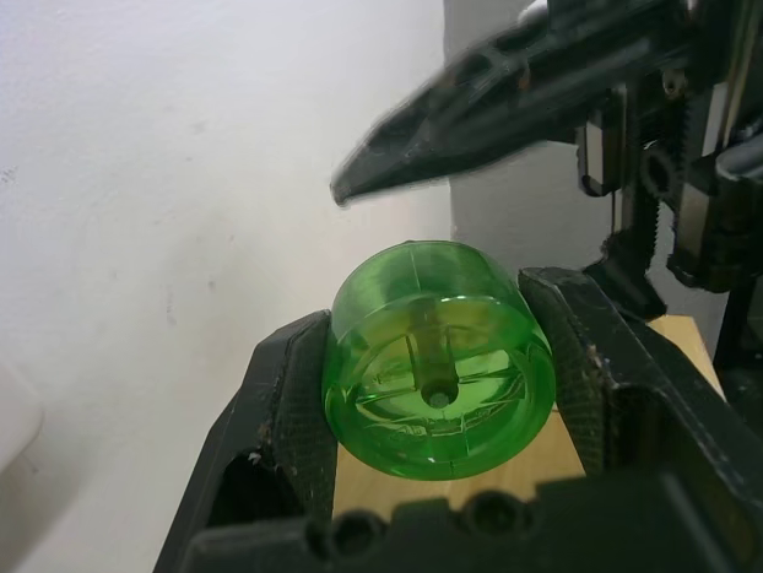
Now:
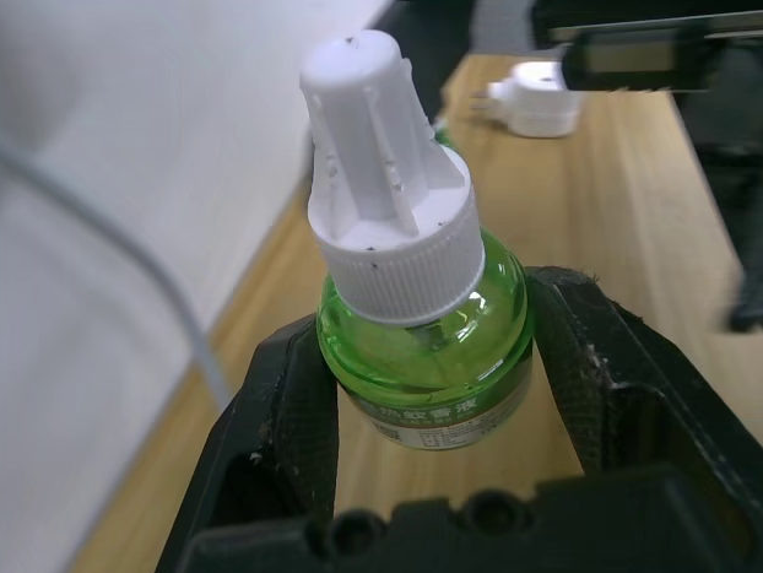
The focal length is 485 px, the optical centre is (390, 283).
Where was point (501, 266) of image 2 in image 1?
moved
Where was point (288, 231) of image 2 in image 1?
hidden
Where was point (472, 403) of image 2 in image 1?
moved
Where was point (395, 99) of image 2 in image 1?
moved
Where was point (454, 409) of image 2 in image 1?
moved
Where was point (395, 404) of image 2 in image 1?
moved
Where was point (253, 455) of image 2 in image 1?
on the gripper
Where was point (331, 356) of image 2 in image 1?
moved
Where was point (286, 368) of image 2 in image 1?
on the gripper
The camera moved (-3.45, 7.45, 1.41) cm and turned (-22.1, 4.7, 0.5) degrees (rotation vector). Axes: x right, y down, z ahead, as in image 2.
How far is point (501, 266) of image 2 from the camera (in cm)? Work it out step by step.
Same point in image 1: it moved, so can't triangulate
Estimated depth ≈ 8.6 cm
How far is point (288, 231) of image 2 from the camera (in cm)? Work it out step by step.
Same point in image 1: hidden, so can't triangulate
Estimated depth ≈ 32.2 cm
